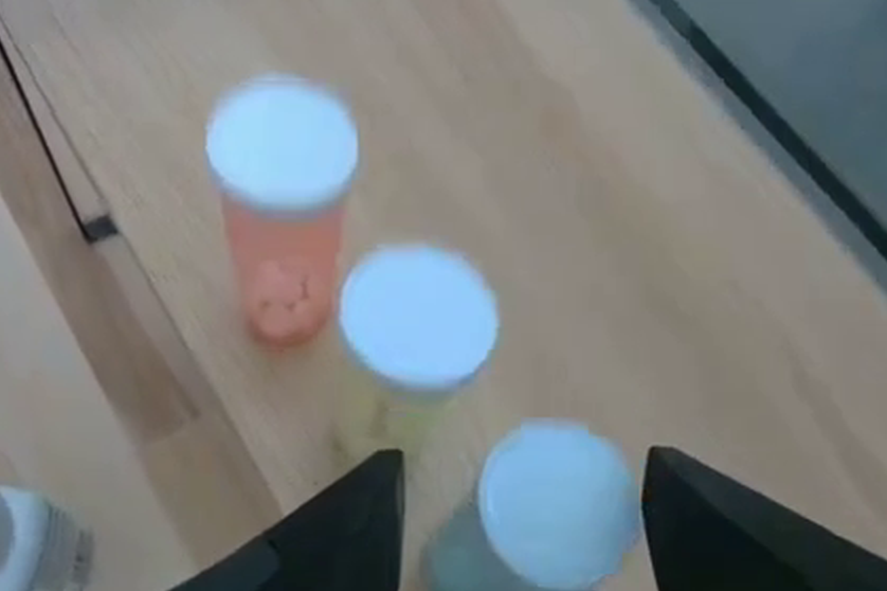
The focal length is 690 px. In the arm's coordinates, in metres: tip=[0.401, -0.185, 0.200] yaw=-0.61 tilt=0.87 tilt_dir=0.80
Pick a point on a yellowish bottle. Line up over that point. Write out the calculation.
Yellowish bottle: at (409, 342)
Going straight down, the gripper lands at: (537, 484)
Gap right in the picture ≈ -0.022 m
Gap up in the picture ≈ 0.021 m
Picture right, in the arm's axes = (cos(yaw), sin(yaw)) = (cos(-0.61), sin(-0.61)) = (0.820, -0.573)
Picture up, in the arm's axes = (-sin(yaw), cos(yaw)) = (0.573, 0.820)
Move = gap right × picture right + gap up × picture up = -0.022 × (0.820, -0.573) + 0.021 × (0.573, 0.820) = (-0.006, 0.030) m
Target = tip + move = (0.401, -0.185) + (-0.006, 0.030) = (0.395, -0.155) m
Distance to move = √((-0.006)² + 0.030²) = 0.031 m
Already lined up (within 0.02 m)? 0.031 ≥ 0.02, so no
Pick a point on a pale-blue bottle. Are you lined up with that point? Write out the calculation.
Pale-blue bottle: at (549, 513)
Going straight down, the gripper lands at: (537, 484)
Gap right in the picture ≈ -0.001 m
Gap up in the picture ≈ -0.008 m
Picture right, in the arm's axes = (cos(yaw), sin(yaw)) = (cos(-0.61), sin(-0.61)) = (0.820, -0.573)
Picture up, in the arm's axes = (-sin(yaw), cos(yaw)) = (0.573, 0.820)
Move = gap right × picture right + gap up × picture up = -0.001 × (0.820, -0.573) + (-0.008) × (0.573, 0.820) = (-0.005, -0.006) m
Target = tip + move = (0.401, -0.185) + (-0.005, -0.006) = (0.396, -0.191) m
Distance to move = √((-0.005)² + (-0.006)²) = 0.008 m
Lined up (within 0.02 m)? 0.008 < 0.02, so yes
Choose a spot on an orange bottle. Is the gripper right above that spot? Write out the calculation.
Orange bottle: at (280, 217)
Going straight down, the gripper lands at: (537, 484)
Gap right in the picture ≈ -0.046 m
Gap up in the picture ≈ 0.046 m
Picture right, in the arm's axes = (cos(yaw), sin(yaw)) = (cos(-0.61), sin(-0.61)) = (0.820, -0.573)
Picture up, in the arm's axes = (-sin(yaw), cos(yaw)) = (0.573, 0.820)
Move = gap right × picture right + gap up × picture up = -0.046 × (0.820, -0.573) + 0.046 × (0.573, 0.820) = (-0.011, 0.064) m
Target = tip + move = (0.401, -0.185) + (-0.011, 0.064) = (0.390, -0.121) m
Distance to move = √((-0.011)² + 0.064²) = 0.065 m
Lined up (within 0.02 m)? 0.065 ≥ 0.02, so no
